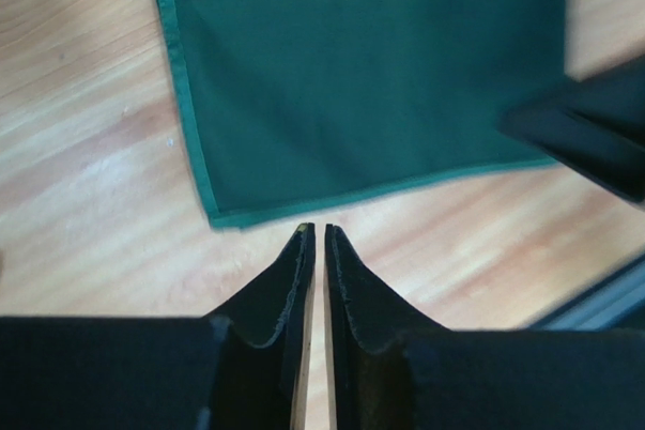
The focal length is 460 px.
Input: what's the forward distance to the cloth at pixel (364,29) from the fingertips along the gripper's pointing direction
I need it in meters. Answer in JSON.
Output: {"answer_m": 0.150}
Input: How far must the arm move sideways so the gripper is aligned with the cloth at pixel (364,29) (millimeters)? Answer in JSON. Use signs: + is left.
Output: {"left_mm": -23}
